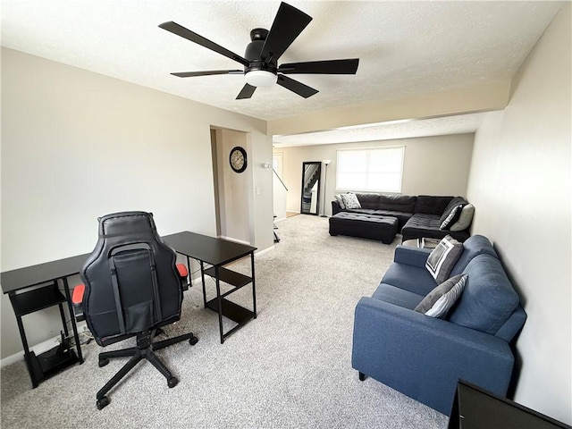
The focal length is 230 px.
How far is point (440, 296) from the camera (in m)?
1.46
